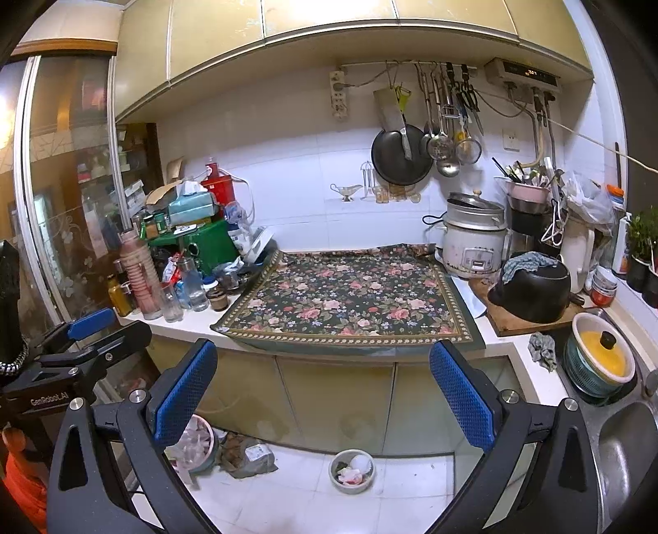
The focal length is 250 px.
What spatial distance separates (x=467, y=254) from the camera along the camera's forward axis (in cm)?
69.3

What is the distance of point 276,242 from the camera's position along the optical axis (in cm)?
106.9

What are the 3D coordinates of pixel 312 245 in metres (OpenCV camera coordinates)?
(-0.044, -0.106, 1.043)

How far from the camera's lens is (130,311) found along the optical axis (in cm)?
74.7

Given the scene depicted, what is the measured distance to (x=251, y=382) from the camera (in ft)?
2.294

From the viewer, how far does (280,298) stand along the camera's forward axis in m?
0.772

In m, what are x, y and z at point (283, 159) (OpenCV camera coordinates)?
(-0.154, -0.429, 0.901)

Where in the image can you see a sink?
[625,452]

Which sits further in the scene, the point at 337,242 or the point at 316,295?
the point at 337,242

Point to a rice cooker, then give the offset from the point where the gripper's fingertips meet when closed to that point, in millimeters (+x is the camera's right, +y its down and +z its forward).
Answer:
[473, 242], offset (458, -120, 536)

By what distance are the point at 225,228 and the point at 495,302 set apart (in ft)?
3.039

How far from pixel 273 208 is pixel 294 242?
6.65 inches

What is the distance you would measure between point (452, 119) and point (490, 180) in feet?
0.939

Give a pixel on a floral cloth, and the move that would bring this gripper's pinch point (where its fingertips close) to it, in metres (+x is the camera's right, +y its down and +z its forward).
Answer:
[350,300], offset (0.078, 0.051, 0.598)

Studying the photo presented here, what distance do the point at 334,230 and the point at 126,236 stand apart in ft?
2.554

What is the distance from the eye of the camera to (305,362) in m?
0.600

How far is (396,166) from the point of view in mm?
780

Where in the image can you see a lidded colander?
(598,362)

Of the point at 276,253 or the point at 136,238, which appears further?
the point at 276,253

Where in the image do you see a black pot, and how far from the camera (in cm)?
(532,292), 44.1 cm

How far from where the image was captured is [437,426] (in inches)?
25.57

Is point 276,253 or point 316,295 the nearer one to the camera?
point 316,295
